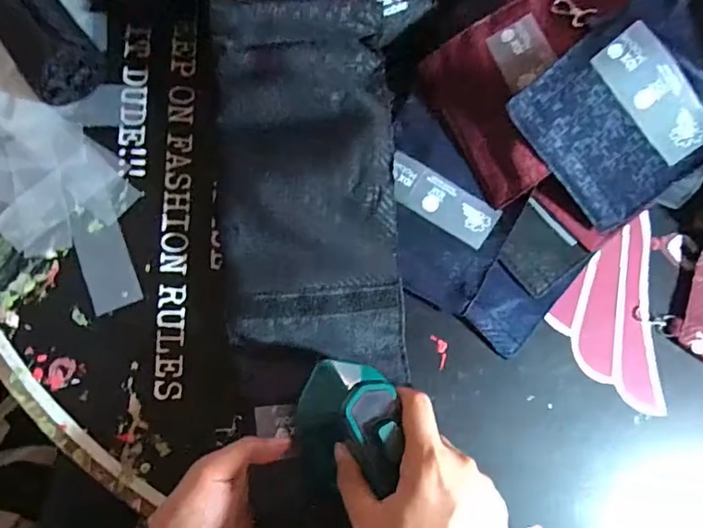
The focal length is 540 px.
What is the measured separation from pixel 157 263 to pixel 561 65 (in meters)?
0.352

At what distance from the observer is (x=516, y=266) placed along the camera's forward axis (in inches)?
18.31

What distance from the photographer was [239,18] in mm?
436

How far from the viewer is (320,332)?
1.413ft

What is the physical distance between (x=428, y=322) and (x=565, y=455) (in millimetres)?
157

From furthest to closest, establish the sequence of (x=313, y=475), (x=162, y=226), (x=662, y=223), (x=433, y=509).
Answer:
1. (x=662, y=223)
2. (x=162, y=226)
3. (x=313, y=475)
4. (x=433, y=509)

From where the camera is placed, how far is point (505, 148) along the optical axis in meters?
0.466

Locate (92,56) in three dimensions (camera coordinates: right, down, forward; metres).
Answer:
(-0.221, -0.174, 0.477)

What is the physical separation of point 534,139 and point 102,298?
0.372 metres

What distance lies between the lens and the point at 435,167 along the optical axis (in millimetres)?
485

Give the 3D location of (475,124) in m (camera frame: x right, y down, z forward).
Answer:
(0.104, -0.114, 0.476)

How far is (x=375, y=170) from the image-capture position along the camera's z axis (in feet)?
1.465

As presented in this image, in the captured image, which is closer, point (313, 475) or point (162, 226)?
point (313, 475)

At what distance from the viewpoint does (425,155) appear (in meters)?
0.488

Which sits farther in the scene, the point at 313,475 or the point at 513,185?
the point at 513,185

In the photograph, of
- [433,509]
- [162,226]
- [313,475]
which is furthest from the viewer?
[162,226]

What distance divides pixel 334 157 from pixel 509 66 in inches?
6.18

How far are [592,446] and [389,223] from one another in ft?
0.820

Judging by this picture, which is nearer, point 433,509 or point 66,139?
point 433,509

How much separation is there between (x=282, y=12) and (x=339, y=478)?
13.77 inches

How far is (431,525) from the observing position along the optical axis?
293mm

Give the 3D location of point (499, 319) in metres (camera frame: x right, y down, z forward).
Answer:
(0.123, 0.048, 0.454)

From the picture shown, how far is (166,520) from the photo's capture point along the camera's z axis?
34.1 cm
